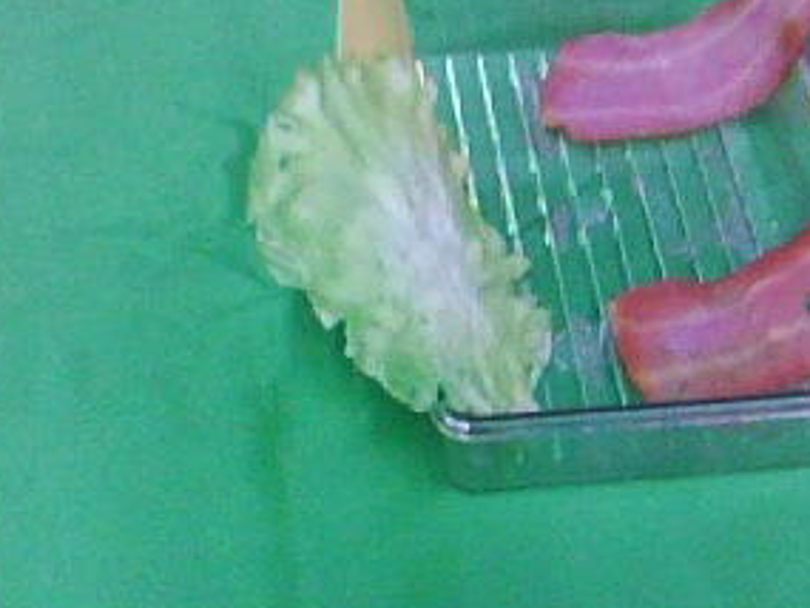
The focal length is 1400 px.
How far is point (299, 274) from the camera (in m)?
0.356
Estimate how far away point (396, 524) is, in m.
0.396
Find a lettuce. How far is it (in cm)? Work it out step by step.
Position in the image: (365, 223)
Endpoints: (295, 79), (479, 412)
Size in the image = sqrt((479 - 295)^2 + (412 - 79)^2) = 380 px
Physical size ≈ 10.3 cm
Distance = focal length * physical size / size in the image = 1400 * 10.3 / 380 = 37.9 cm
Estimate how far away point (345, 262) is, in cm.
36.5
